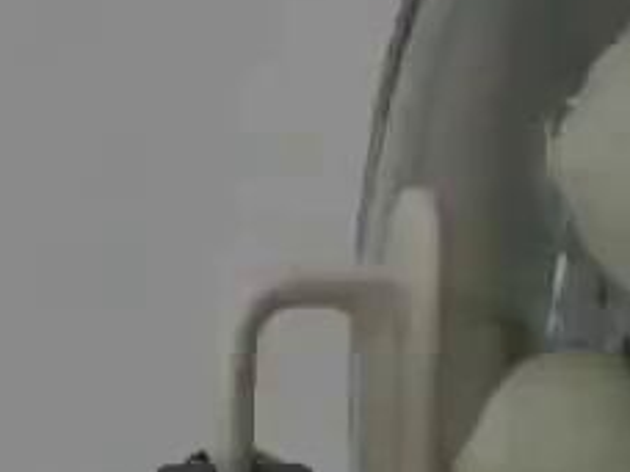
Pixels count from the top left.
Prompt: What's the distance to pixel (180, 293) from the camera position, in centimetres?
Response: 51.0 cm

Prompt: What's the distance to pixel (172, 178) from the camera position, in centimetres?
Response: 50.7 cm

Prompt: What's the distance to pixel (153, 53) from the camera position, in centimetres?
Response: 50.2 cm

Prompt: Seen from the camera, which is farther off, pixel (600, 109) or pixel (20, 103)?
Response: Pixel (20, 103)

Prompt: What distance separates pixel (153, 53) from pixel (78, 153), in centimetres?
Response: 6.9 cm

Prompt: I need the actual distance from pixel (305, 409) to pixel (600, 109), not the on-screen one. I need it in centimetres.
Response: 34.1 cm

